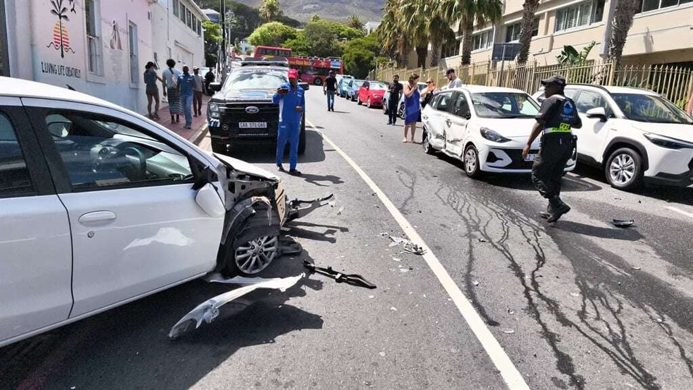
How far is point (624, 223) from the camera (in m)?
6.418
